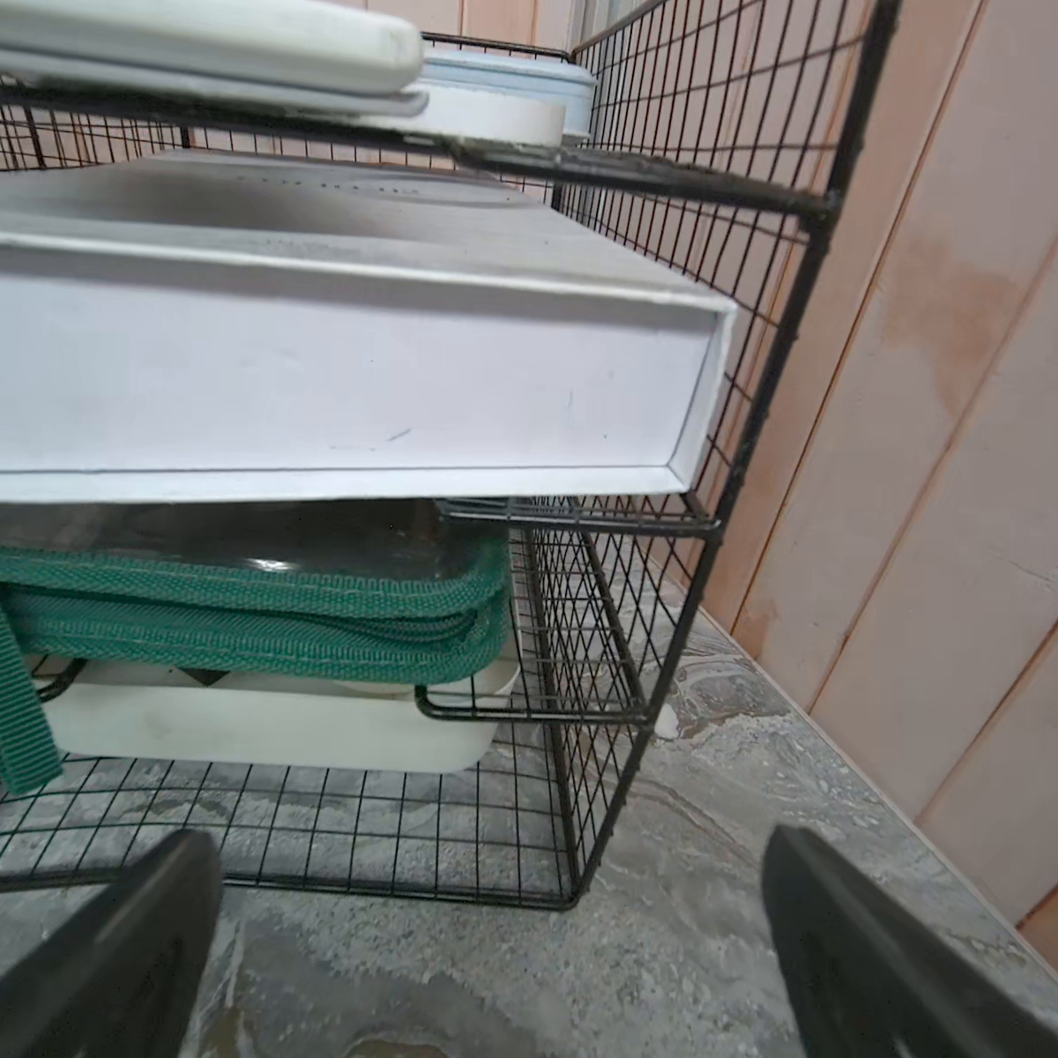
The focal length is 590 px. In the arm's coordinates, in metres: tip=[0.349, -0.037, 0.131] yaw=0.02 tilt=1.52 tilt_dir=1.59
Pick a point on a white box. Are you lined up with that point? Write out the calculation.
White box: at (186, 324)
Where the gripper would land, going straight down: below the image
Error right in the image ~ -0.063 m
Error up in the image ~ 0.052 m
Image right, in the arm's axes = (cos(yaw), sin(yaw)) = (cos(0.02), sin(0.02)) = (1.000, 0.020)
Image up, in the arm's axes = (-sin(yaw), cos(yaw)) = (-0.020, 1.000)
Move = error right * image right + error up * image up = -0.063 * (1.000, 0.020) + 0.052 * (-0.020, 1.000) = (-0.064, 0.051) m
Goal = tip + move = (0.349, -0.037) + (-0.064, 0.051) = (0.285, 0.014) m
Length of the move = sqrt((-0.064)**2 + 0.051**2) = 0.082 m
Lined up (within 0.02 m)? 0.082 >= 0.02, so no
